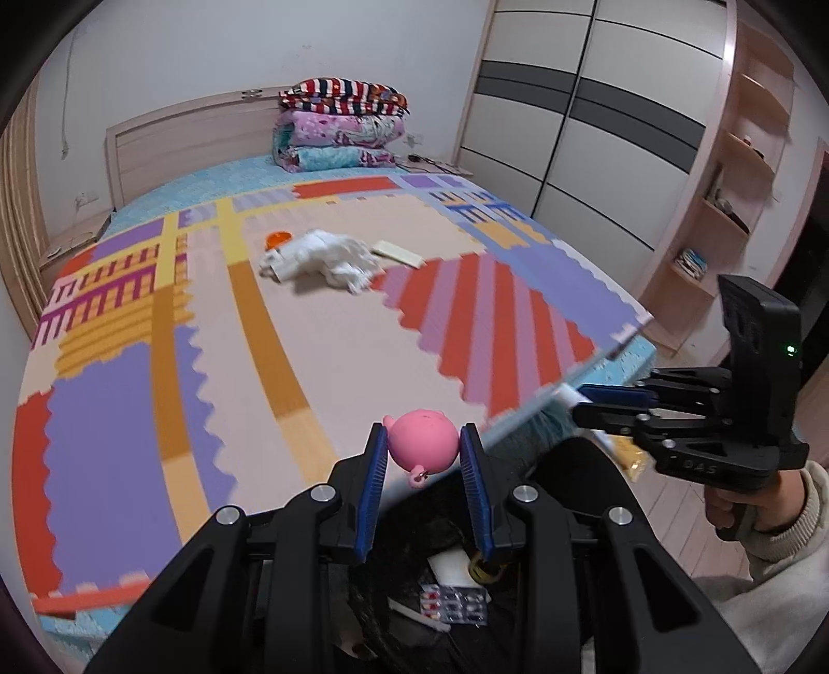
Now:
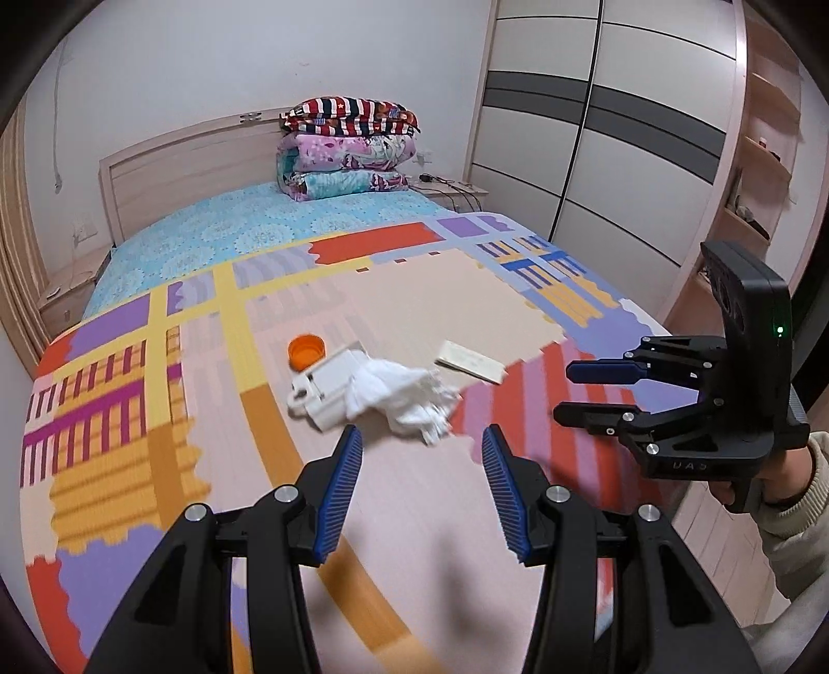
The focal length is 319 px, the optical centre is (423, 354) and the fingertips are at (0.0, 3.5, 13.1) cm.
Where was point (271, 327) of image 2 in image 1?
[256, 232]
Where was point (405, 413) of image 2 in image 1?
[336, 265]
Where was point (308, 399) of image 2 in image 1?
[274, 261]
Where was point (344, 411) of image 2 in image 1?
[296, 266]
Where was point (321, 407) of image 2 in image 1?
[282, 265]
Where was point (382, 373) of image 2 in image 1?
[323, 235]
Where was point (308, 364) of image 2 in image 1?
[278, 247]
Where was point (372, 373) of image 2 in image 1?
[316, 236]
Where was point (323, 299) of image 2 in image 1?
[297, 219]
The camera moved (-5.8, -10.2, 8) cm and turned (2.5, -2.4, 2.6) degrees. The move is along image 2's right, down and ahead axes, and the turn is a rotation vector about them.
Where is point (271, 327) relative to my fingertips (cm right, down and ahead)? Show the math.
Same point in image 1: (256, 232)
Lens distortion: too large to triangulate
Estimated depth ≈ 26.5 cm
Right of the camera ≈ -13.8 cm
Down from the camera ≈ -2.4 cm
Offset = (right, down, depth) - fingertips = (-13.8, -2.4, 26.5) - (0.0, 3.5, 13.1) = (-13.8, -5.9, 13.4) cm
Would the fingertips close on that exact spot? no
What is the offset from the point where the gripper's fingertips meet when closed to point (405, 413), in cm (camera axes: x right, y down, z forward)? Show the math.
Same point in image 1: (336, 265)
Lens distortion: small
Without the rotation = (336, 265) rotated by (-2.5, 2.4, -2.6) degrees = (348, 284)
Disparity in y = 284 - 413 = -129 px
Pixels from centre = 284 - 354 = -70 px
Depth = (focal length * move down - pixels from centre * move ahead) / disparity = (319 * (-10.2) - (-70) * 8) / (-129) = (-3253.8 - (-560)) / (-129) = -2693.8 / (-129) = 20.9 cm
Right of the camera = (x - centre x) * depth / focal length = (405 - 423) * 20.9 / 319 = -1.2 cm
Down from the camera = (y - centre y) * depth / focal length = (413 - 354) * 20.9 / 319 = 3.9 cm
Offset = (right, down, depth) - fingertips = (-1.2, 3.9, 20.9) - (0.0, 3.5, 13.1) = (-1.2, 0.4, 7.8) cm
Would the fingertips close on that exact spot? no
